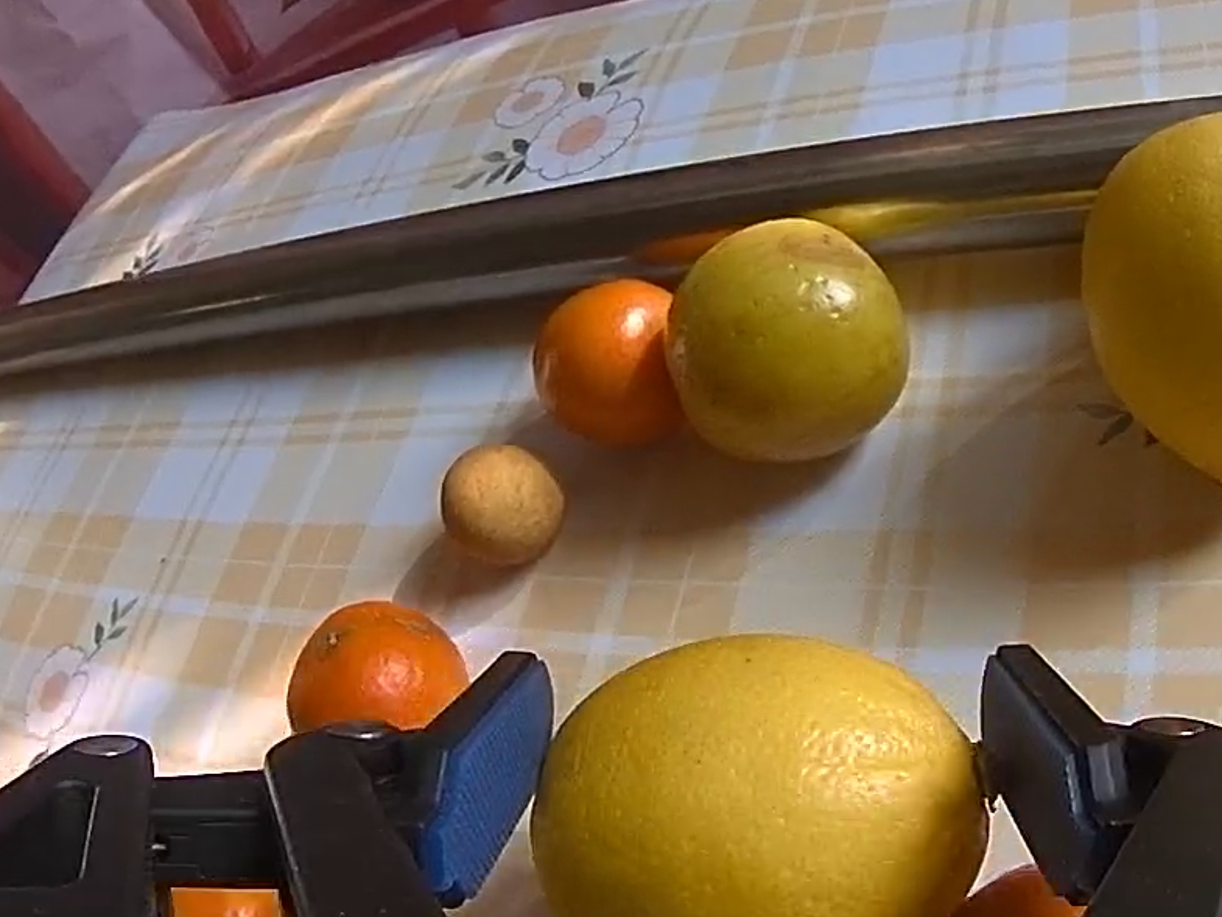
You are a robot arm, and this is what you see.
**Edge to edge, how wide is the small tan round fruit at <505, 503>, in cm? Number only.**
2.6

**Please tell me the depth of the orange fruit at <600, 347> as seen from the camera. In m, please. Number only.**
0.238

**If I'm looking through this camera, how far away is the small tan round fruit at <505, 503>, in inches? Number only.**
9.2

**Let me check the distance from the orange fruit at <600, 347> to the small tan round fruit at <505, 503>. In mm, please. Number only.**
37

